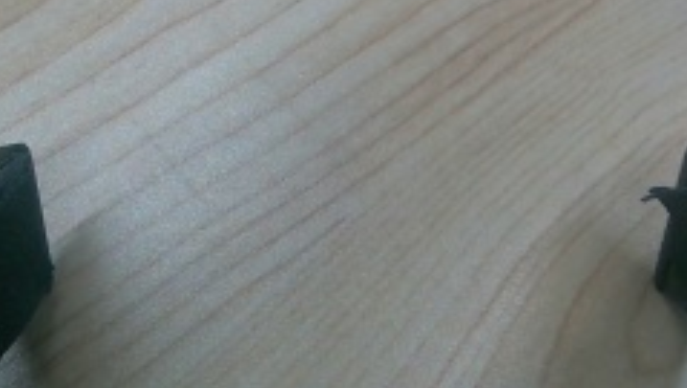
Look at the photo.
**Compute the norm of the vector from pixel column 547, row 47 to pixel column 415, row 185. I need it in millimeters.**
38mm.

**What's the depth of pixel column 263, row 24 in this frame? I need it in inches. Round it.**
5in.

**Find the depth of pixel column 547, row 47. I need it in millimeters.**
118mm.

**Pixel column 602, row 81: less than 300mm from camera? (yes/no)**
Yes.

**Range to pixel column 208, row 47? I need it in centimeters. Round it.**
11cm.

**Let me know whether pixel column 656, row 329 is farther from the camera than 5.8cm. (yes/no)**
Yes.

